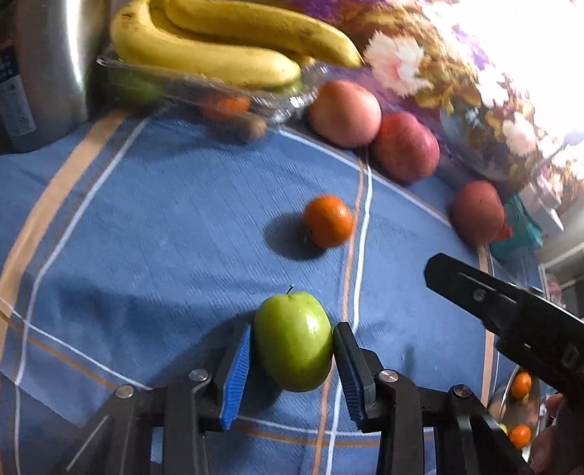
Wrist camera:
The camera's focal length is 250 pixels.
| real distance the surface at <442, 383> to the surface at <153, 101> | 346 mm |
| the surface at <442, 383> depth value | 166 mm |
| the surface at <153, 101> camera depth | 166 mm |
| the surface at <345, 296> depth from viewpoint | 169 mm |
| the surface at <103, 326> camera depth | 102 mm |
